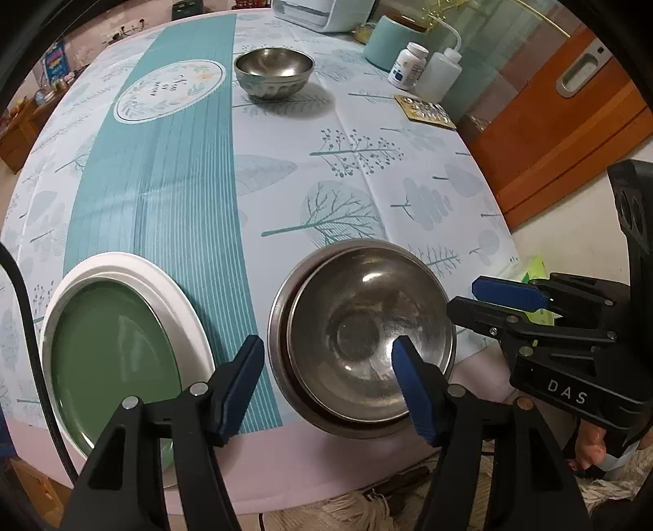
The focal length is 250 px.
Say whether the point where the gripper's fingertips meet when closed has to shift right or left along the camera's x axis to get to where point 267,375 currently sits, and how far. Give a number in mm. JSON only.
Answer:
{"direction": "left", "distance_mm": 49}

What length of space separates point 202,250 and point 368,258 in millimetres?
149

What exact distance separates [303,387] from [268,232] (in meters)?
0.146

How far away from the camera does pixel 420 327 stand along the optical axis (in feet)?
0.586

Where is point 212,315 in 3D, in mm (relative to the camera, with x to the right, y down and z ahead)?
(-98, 34, 200)

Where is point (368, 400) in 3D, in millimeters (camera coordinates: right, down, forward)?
(29, 85, 156)

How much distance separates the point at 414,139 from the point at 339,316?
0.980ft

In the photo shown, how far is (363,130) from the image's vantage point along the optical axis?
0.300 meters

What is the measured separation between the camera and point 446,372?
0.160 m

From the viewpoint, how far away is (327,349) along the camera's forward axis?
16.9 centimetres

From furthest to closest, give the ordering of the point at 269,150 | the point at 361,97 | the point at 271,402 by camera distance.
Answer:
the point at 361,97 → the point at 269,150 → the point at 271,402

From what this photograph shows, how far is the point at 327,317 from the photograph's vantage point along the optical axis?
17.4cm

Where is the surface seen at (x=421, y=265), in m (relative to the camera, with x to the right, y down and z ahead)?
(0.073, -0.009, 0.182)

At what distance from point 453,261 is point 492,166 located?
0.235 metres

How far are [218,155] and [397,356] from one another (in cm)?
27.0

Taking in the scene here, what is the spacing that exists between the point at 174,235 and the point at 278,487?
25.7 centimetres

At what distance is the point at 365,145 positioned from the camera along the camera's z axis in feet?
0.955

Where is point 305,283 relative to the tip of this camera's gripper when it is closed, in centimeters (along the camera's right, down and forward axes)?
(-1.3, -3.1, 3.3)

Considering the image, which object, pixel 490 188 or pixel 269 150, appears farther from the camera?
pixel 490 188

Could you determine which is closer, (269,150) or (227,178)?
(227,178)

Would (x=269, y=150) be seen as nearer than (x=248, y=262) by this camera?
No

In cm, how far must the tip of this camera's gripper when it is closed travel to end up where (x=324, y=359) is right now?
3.9

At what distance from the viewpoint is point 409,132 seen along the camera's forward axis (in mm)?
324

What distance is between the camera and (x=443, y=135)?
0.346 metres

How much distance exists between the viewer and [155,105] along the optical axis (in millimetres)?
246

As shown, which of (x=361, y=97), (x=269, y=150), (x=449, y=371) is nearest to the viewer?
(x=449, y=371)

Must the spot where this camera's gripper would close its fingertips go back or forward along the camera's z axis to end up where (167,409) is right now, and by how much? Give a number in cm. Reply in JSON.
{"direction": "back", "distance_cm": 6.7}
